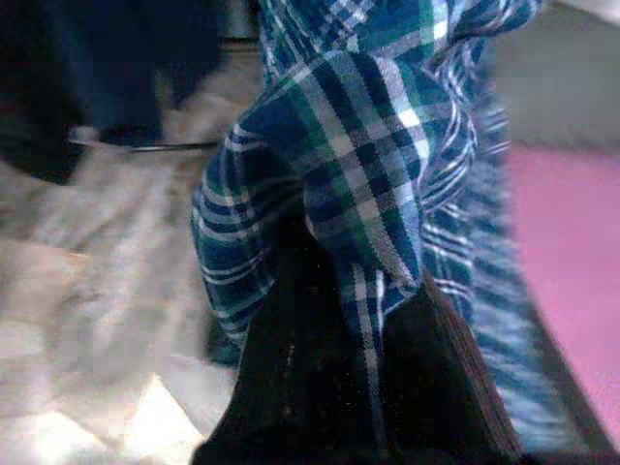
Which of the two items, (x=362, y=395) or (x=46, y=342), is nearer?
(x=362, y=395)

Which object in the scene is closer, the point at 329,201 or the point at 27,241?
the point at 329,201

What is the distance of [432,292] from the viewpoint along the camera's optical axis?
61 mm

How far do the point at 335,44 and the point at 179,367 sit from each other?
822mm

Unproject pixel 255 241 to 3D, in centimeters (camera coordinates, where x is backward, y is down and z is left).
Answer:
(-8.3, 0.3, 1.2)

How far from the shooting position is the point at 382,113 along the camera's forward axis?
5.8 cm

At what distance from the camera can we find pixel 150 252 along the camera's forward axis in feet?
3.11

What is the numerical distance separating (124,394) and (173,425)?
0.12 m

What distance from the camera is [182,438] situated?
2.336ft

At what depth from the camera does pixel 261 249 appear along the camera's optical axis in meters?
0.09

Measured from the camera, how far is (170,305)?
0.86 metres

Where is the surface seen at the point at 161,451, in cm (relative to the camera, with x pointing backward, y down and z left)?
(-70.2, 40.2, 26.7)

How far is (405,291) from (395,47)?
0.138 ft

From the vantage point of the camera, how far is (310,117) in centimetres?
6.0

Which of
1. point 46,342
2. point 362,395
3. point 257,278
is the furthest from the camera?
point 46,342

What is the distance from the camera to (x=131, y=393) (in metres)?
0.76

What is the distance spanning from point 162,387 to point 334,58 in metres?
0.83

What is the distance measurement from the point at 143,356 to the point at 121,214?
0.40m

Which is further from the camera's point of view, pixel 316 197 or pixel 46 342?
pixel 46 342

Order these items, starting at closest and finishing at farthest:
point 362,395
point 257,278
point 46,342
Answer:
point 362,395 → point 257,278 → point 46,342

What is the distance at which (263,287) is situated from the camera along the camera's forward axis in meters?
0.09

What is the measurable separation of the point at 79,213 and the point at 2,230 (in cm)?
18.0

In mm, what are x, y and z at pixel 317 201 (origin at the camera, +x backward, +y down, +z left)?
(-63, -4, -1)
